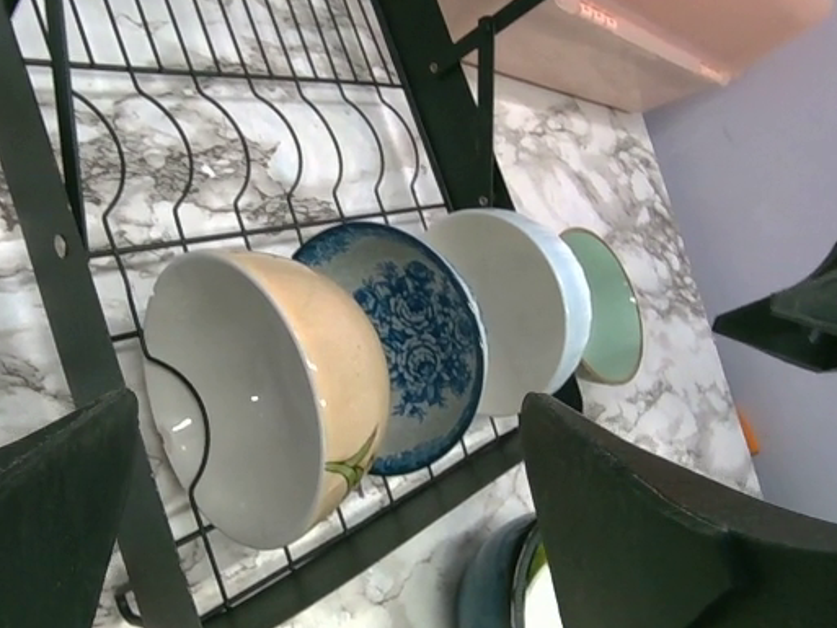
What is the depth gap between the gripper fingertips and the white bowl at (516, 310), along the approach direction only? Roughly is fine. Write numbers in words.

Fourteen centimetres

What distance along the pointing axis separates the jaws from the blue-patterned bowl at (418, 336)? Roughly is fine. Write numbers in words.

Thirteen centimetres

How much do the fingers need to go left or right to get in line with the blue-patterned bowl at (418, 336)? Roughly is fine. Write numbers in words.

Right: four centimetres

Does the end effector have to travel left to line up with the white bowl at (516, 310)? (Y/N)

N

